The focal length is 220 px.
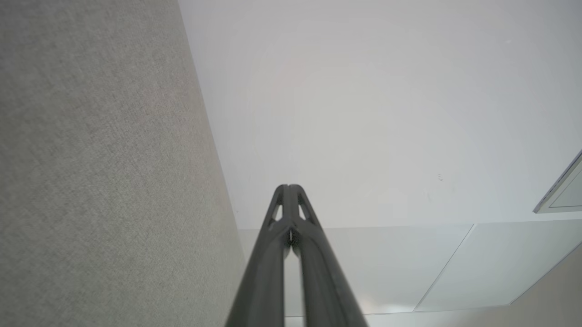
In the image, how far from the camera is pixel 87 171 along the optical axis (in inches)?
6.04

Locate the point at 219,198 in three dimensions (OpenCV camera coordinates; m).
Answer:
(-0.139, 0.081, 0.445)

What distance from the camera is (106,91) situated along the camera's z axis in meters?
0.17

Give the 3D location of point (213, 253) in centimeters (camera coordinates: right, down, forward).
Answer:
(-13.1, 16.6, 38.5)

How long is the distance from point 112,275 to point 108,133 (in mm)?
113

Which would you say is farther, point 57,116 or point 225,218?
point 225,218

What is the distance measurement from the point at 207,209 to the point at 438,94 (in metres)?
0.55

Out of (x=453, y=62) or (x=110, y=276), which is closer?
(x=110, y=276)

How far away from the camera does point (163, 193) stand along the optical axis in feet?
0.79

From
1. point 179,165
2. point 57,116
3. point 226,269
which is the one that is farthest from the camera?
point 226,269

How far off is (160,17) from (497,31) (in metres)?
0.60

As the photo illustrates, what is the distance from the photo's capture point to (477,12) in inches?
16.18

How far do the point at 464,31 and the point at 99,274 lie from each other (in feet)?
2.15

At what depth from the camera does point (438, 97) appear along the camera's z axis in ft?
1.68

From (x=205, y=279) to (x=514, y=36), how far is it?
2.403ft

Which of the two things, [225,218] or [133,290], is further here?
[225,218]

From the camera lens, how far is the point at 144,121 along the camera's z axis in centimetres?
21.6

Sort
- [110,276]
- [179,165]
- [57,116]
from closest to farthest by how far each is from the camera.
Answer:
1. [57,116]
2. [110,276]
3. [179,165]

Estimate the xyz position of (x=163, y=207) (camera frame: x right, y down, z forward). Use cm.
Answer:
(-13.6, 5.4, 23.8)

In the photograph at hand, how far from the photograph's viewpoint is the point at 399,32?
17.48 inches

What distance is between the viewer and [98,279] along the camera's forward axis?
0.525 ft

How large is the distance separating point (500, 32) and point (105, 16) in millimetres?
639

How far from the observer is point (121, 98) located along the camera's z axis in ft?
0.62
